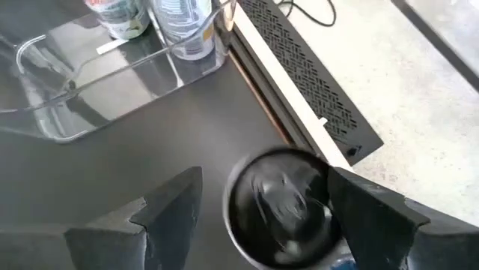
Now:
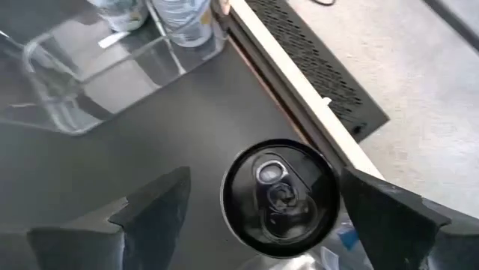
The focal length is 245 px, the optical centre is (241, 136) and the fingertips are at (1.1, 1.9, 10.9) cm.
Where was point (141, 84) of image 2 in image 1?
[140, 93]
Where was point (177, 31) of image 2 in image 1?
[178, 43]
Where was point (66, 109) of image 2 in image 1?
[56, 115]
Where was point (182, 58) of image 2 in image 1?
[181, 70]
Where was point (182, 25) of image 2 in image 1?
[184, 39]
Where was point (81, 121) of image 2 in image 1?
[71, 127]
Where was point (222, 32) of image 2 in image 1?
[224, 48]
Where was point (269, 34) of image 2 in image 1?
[269, 51]
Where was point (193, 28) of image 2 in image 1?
[195, 42]
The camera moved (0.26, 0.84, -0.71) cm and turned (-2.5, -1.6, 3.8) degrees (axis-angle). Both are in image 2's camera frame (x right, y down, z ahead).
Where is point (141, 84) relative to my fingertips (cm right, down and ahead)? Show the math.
In image 1: (140, 93)
Lens distortion: small
Corrected for the turn = (140, 93) rotated by (2.5, 1.6, -3.8) degrees = (144, 89)
Shift in y = 89 - 84 = 5 px, too small to triangulate
Depth ≈ 26.8 cm
Right of the camera = (x - centre x) * depth / focal length = (141 - 241) * 26.8 / 245 = -10.9 cm
Down from the camera = (y - centre y) * depth / focal length = (84 - 136) * 26.8 / 245 = -5.7 cm
Offset = (right, down, depth) - fingertips = (-10.9, -5.7, 26.8) - (1.1, 1.9, 10.9) = (-12.0, -7.6, 15.9) cm
Would closing now pinch that exact spot? no
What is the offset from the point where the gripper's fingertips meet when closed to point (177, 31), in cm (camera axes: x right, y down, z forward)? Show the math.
In image 1: (178, 43)
Lens distortion: small
Corrected for the turn = (178, 43) rotated by (2.5, 1.6, -3.8) degrees = (178, 36)
Shift in y = 36 - 31 = 5 px, too small to triangulate
Depth ≈ 23.2 cm
Right of the camera ≈ -6.2 cm
Down from the camera ≈ -10.0 cm
Offset = (right, down, depth) - fingertips = (-6.2, -10.0, 23.2) - (1.1, 1.9, 10.9) = (-7.3, -11.9, 12.3) cm
Would closing now pinch that exact spot? no
